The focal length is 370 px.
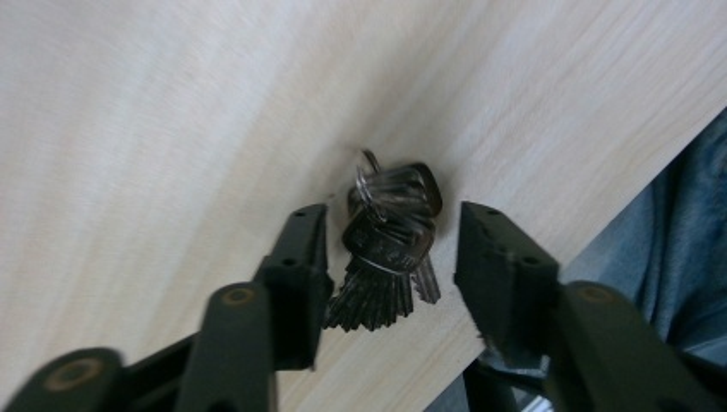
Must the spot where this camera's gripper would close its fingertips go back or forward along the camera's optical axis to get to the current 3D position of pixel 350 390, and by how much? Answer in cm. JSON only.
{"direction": "forward", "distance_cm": 3.6}

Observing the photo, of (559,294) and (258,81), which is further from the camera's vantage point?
(258,81)

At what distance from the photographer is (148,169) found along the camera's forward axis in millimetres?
108

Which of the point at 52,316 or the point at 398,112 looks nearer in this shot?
the point at 398,112

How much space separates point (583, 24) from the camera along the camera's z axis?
0.320ft

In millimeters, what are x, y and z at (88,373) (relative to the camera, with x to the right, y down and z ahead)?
(-39, 24, 52)

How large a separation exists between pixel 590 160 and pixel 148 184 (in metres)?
0.13

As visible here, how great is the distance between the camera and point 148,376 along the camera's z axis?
61 millimetres

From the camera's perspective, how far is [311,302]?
0.240ft

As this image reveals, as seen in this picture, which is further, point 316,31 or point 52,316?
point 52,316

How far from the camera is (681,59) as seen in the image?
0.336ft

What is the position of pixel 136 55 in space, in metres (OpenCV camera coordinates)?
(-0.059, -0.039, 0.096)

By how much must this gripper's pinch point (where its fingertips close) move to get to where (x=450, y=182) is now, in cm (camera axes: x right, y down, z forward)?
(1.7, -1.5, 0.1)

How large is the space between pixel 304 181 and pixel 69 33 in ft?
0.23

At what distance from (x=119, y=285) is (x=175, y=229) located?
31mm

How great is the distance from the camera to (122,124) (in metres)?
0.10

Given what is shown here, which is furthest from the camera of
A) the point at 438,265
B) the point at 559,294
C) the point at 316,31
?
the point at 438,265

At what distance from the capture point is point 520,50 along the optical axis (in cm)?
10.0

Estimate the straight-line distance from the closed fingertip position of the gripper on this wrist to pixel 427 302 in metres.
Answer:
0.04

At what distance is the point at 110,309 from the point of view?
0.420 feet

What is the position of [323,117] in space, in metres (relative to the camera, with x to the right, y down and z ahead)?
(-0.011, -0.025, 0.105)

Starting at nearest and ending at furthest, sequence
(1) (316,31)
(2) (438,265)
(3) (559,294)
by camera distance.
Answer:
(3) (559,294) < (1) (316,31) < (2) (438,265)

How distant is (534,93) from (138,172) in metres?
0.12

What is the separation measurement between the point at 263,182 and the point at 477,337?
9.9cm

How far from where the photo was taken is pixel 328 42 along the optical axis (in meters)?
0.10

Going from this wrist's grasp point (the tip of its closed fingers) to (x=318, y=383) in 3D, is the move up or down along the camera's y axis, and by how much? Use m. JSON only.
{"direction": "down", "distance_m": 0.063}
